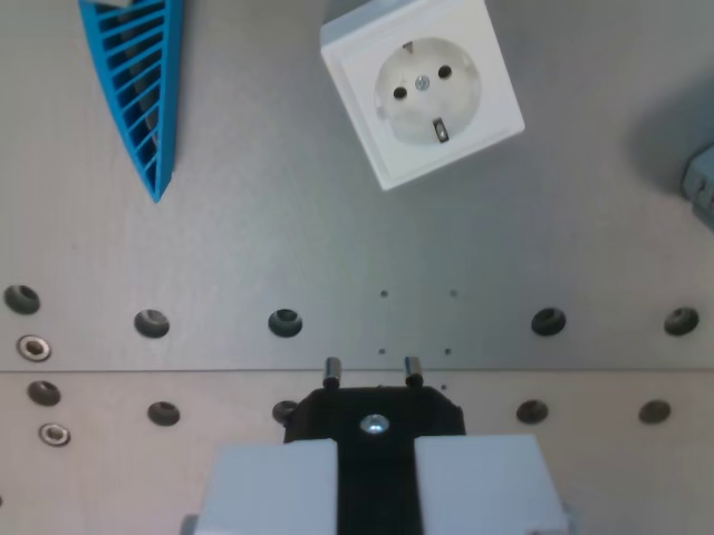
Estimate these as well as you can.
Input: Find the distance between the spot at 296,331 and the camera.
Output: 36.3 centimetres.
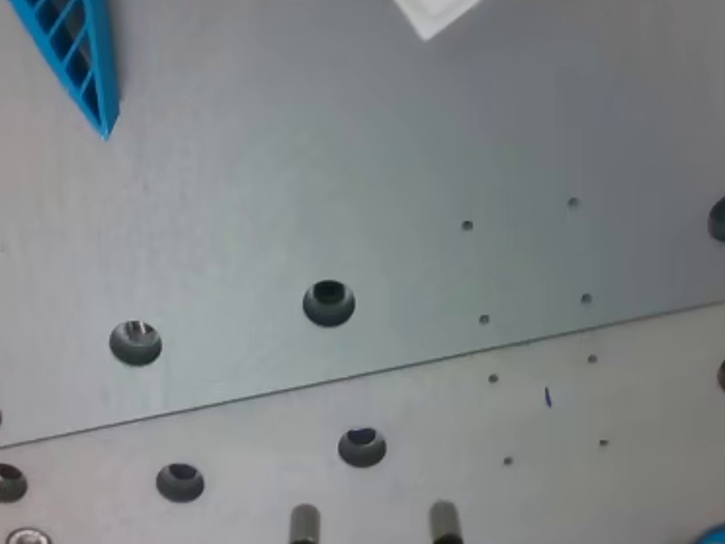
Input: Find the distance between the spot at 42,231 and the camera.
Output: 40.0 centimetres.
